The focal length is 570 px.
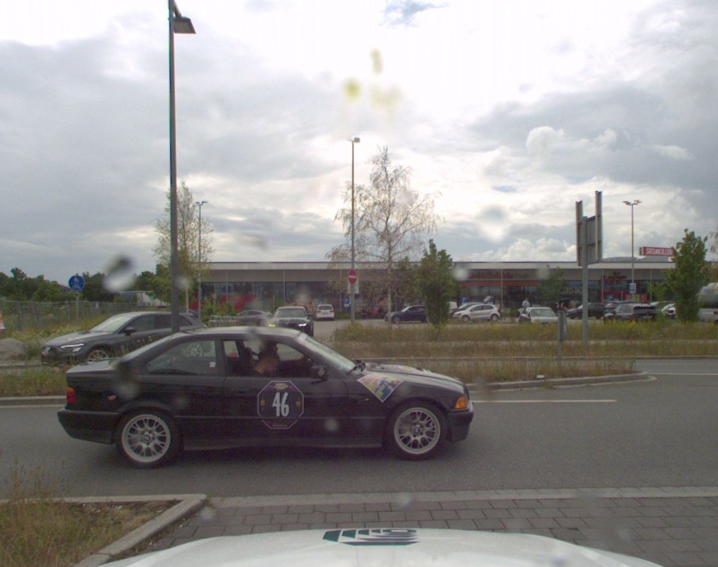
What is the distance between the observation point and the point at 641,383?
10566 mm

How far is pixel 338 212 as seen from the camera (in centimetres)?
2479

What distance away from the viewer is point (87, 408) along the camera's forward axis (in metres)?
5.75

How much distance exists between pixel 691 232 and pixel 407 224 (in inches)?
608

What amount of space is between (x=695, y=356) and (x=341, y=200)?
51.0ft

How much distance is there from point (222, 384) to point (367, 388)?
145 centimetres

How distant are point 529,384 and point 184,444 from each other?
6591 millimetres

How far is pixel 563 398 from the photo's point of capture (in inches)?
355

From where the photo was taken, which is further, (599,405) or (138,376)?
(599,405)

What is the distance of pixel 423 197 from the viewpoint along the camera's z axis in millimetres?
23541

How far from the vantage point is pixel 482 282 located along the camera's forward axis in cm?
7183

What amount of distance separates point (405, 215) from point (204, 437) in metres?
20.9

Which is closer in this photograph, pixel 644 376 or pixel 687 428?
pixel 687 428

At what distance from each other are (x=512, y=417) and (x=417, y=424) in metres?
2.31

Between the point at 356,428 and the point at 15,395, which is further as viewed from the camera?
the point at 15,395

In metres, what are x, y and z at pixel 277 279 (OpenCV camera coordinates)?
(-9.80, -0.34, 68.90)

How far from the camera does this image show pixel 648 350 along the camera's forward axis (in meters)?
16.3

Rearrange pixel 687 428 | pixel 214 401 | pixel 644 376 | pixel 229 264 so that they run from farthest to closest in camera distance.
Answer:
pixel 229 264 > pixel 644 376 > pixel 687 428 > pixel 214 401

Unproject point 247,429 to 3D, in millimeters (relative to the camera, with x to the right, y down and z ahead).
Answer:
(-1105, 1432, 5599)

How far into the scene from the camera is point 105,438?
5611 mm

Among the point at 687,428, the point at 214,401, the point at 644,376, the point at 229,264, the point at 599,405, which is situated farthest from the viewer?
the point at 229,264

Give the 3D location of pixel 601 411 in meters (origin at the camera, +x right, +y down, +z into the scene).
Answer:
(3.45, 1.80, 8.02)

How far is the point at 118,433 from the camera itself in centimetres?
566
